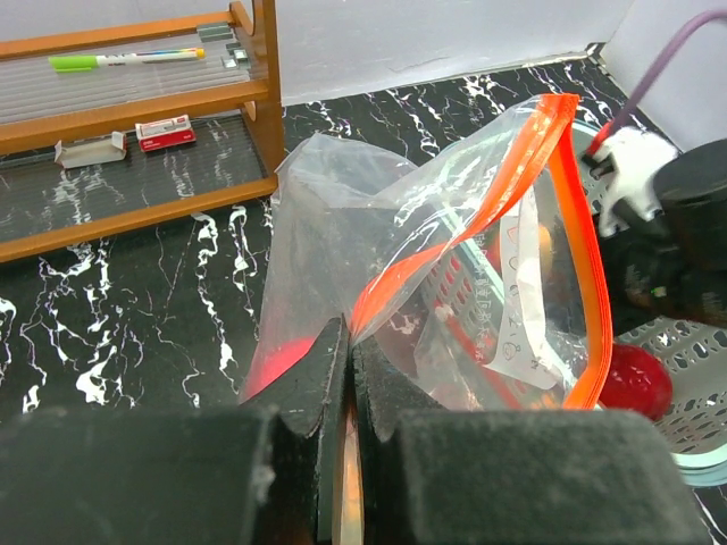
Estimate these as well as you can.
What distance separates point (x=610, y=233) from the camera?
326 mm
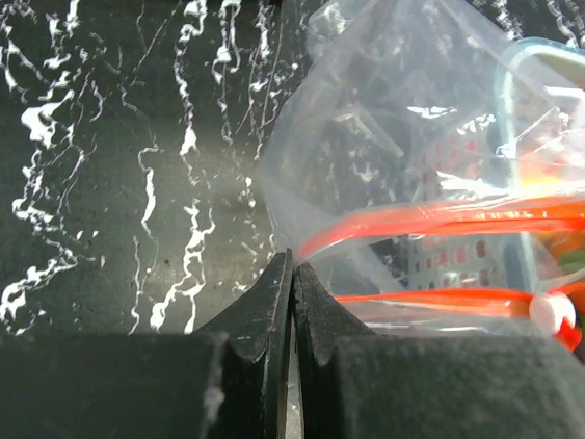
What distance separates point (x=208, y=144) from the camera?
393 mm
